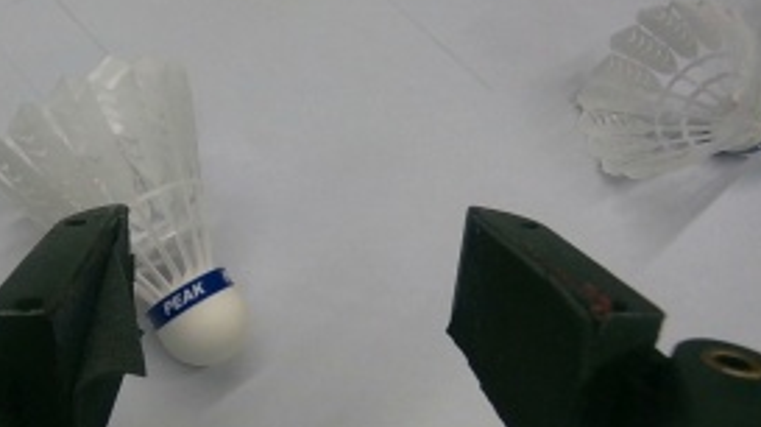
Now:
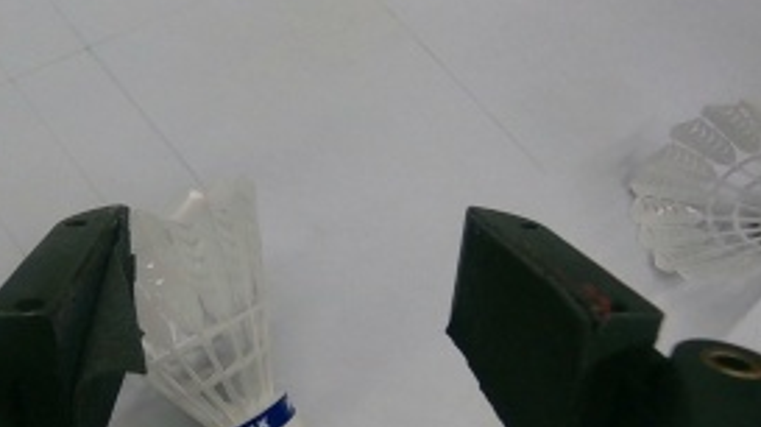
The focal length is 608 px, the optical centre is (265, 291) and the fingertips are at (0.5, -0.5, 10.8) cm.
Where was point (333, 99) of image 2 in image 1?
[280, 29]
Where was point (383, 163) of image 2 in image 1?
[329, 85]
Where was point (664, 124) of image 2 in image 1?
[604, 36]
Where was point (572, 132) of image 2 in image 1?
[519, 55]
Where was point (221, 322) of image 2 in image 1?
[154, 187]
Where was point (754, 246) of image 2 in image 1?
[702, 151]
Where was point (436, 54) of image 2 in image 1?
out of view
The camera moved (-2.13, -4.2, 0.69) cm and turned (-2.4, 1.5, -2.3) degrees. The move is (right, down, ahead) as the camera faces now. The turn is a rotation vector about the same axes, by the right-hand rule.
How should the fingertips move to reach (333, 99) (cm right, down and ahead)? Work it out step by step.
Same point in image 1: (280, 29)
Lens distortion: small
Without the rotation = (280, 29) rotated by (2.4, -1.5, 2.3) degrees = (275, -1)
Disparity in y = -1 - 99 = -100 px
Pixels from centre = -1 - 291 = -292 px
Depth = (focal length * move down - pixels from centre * move ahead) / disparity = (608 * (-4.2) - (-292) * 0.69) / (-100) = (-2553.6 - (-201.48)) / (-100) = -2352.12 / (-100) = 23.5 cm
Right of the camera = (x - centre x) * depth / focal length = (333 - 265) * 23.5 / 608 = 2.6 cm
Down from the camera = (y - centre y) * depth / focal length = (99 - 291) * 23.5 / 608 = -7.4 cm
From the fingertips = (right, down, depth) - fingertips = (2.6, -7.4, 23.5) - (0.5, -0.5, 10.8) = (2.1, -6.9, 12.7) cm
Between the fingers? no
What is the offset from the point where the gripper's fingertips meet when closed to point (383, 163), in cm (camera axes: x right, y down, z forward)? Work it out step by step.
Same point in image 1: (329, 85)
Lens distortion: small
Without the rotation = (329, 85) rotated by (2.4, -1.5, 2.3) degrees = (323, 59)
Disparity in y = 59 - 163 = -104 px
Pixels from centre = 59 - 291 = -232 px
Depth = (focal length * move down - pixels from centre * move ahead) / disparity = (608 * (-4.2) - (-232) * 0.69) / (-104) = (-2553.6 - (-160.08)) / (-104) = -2393.52 / (-104) = 23.0 cm
Right of the camera = (x - centre x) * depth / focal length = (383 - 265) * 23.0 / 608 = 4.5 cm
Down from the camera = (y - centre y) * depth / focal length = (163 - 291) * 23.0 / 608 = -4.8 cm
From the fingertips = (right, down, depth) - fingertips = (4.5, -4.8, 23.0) - (0.5, -0.5, 10.8) = (4.0, -4.3, 12.2) cm
Between the fingers? no
